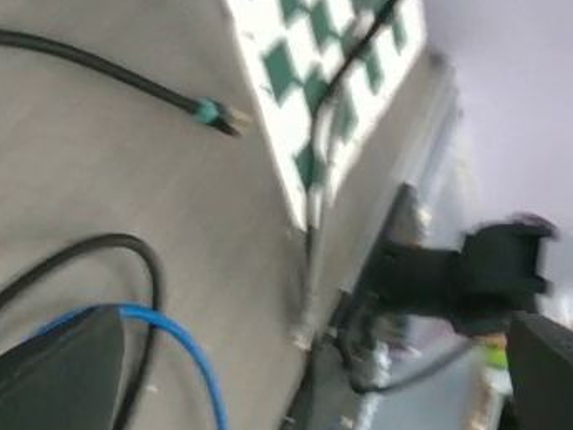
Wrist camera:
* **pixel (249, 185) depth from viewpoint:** 0.45 meters
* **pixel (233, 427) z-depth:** 0.44 meters
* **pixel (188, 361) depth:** 0.40 meters
